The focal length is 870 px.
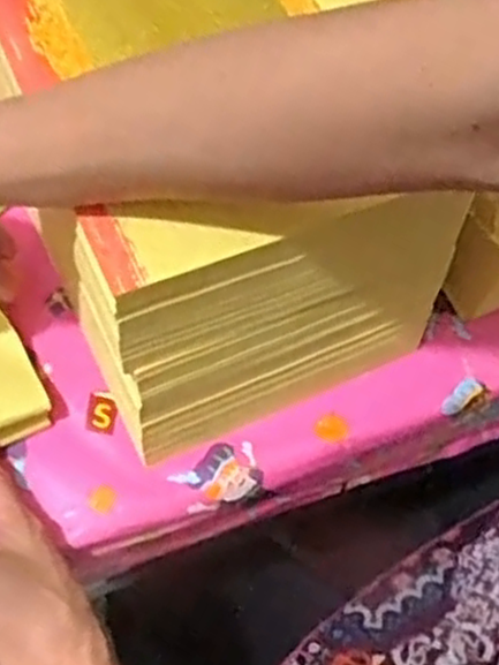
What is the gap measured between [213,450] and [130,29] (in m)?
0.208

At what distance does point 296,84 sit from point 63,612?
24.6 centimetres

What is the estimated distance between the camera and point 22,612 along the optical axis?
1.204ft

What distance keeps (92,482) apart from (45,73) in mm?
200

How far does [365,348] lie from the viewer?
1.444ft

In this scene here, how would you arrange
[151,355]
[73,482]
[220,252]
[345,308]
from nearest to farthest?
[220,252], [151,355], [345,308], [73,482]

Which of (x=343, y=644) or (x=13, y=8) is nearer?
(x=13, y=8)

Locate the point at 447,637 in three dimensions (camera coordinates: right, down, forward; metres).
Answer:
(0.128, 0.197, 0.564)

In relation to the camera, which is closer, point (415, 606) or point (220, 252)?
point (220, 252)

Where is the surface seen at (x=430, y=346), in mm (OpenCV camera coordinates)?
(100, 8, 482)

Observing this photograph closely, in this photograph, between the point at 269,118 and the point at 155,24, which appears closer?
the point at 269,118

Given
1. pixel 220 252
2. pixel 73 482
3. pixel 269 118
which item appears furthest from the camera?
pixel 73 482

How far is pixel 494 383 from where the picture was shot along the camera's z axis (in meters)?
0.475

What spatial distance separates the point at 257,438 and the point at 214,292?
12.8cm

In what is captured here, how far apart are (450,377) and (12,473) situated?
0.236m

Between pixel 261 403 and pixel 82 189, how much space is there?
0.175 meters

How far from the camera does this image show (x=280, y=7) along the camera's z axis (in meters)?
0.383

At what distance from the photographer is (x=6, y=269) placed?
0.452 meters

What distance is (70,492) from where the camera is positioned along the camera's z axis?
1.421 feet

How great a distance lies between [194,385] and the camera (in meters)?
0.392

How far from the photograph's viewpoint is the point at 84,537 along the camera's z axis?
0.424 m

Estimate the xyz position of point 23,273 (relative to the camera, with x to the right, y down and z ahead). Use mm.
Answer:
(-122, -32, 465)

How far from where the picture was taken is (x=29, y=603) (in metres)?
0.368
